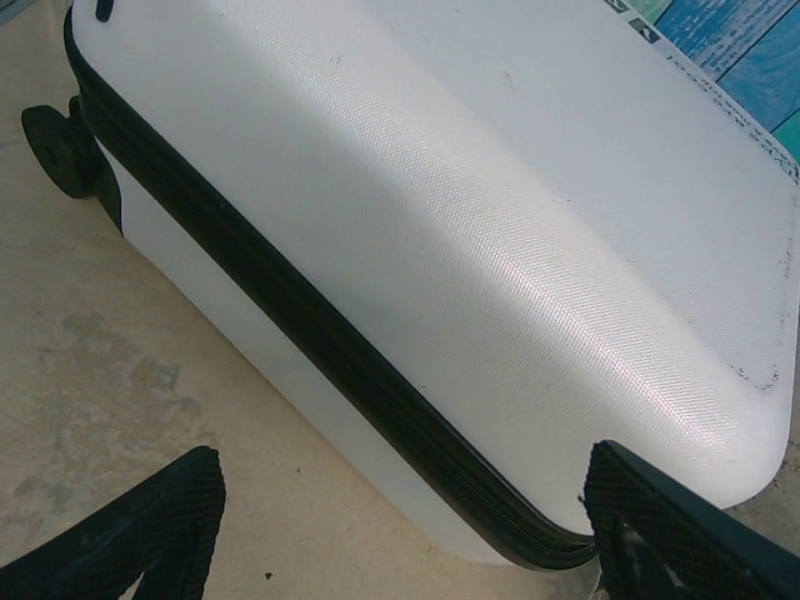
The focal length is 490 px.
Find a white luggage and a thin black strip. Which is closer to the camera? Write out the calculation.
White luggage: at (495, 240), depth ≈ 16.4 cm
Thin black strip: at (420, 434), depth ≈ 22.0 cm
Compare the depths: 16.4 < 22.0
Closer: white luggage
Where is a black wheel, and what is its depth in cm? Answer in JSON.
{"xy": [63, 144], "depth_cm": 29.6}
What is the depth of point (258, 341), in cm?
27.4
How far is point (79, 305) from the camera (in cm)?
29.4
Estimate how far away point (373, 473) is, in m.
0.283
